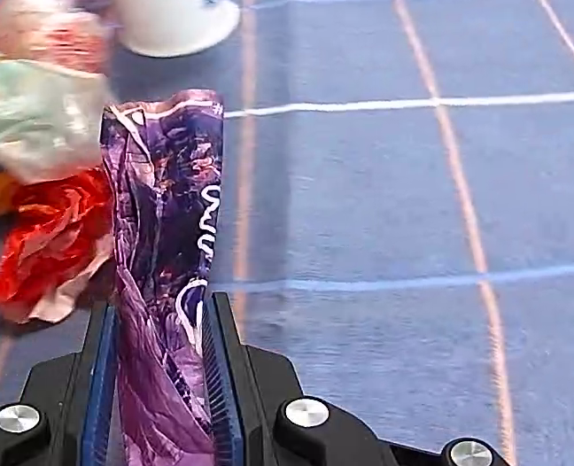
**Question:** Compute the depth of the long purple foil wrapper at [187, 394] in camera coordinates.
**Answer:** 0.110 meters

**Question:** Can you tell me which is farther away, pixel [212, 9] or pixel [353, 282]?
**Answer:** Pixel [212, 9]

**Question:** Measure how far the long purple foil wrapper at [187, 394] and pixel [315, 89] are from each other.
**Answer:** 0.183 meters

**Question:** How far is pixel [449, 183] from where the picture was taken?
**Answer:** 0.218 meters

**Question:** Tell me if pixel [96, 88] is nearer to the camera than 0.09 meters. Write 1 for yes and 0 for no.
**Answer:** 0

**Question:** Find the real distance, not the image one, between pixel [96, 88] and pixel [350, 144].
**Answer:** 0.110 meters

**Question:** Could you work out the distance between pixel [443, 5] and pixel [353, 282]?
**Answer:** 0.184 meters

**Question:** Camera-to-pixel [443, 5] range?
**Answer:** 0.289 meters

